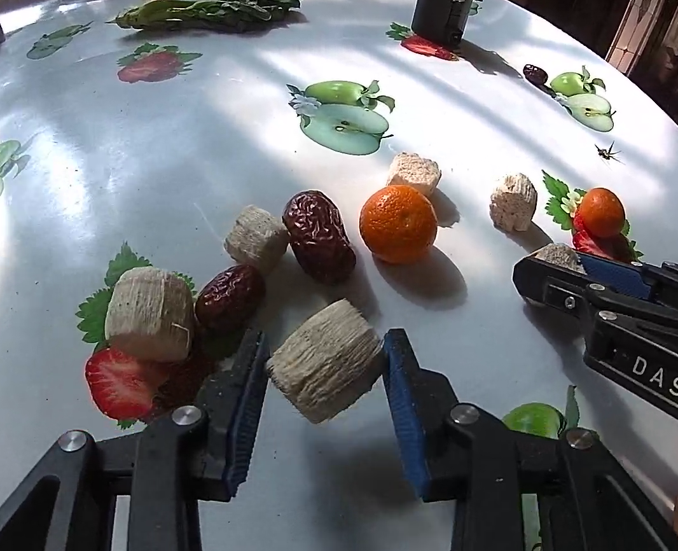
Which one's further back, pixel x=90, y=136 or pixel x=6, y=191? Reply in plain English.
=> Pixel x=90, y=136 is farther.
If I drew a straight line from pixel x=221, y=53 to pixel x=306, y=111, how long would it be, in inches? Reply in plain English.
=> Estimated: 4.7 inches.
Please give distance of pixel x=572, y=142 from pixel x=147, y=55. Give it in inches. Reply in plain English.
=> About 15.0 inches apart.
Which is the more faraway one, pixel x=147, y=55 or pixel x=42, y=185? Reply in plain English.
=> It would be pixel x=147, y=55.
